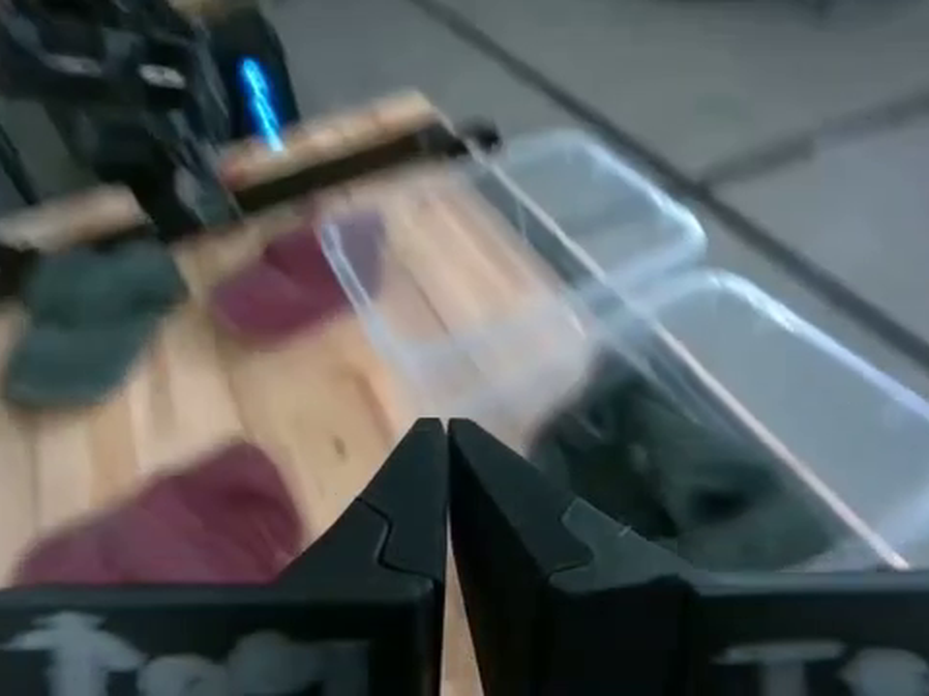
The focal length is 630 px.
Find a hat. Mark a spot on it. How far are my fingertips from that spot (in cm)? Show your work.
Where the fingertips would meet: at (456, 455), depth ≈ 10.9 cm
Hat: at (99, 296), depth ≈ 64.0 cm
Forward = object depth - fingertip depth = 64.0 - 10.9 = 53.1 cm
Right of the fingertips ≈ -31.1 cm
Down from the fingertips ≈ -7.0 cm
Straight-line distance = √(forward² + right² + down²) = √(53.1² + (-31.1)² + (-7.0)²) = 61.9 cm
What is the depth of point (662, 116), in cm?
247.2
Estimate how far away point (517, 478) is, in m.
0.082
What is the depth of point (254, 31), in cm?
226.4
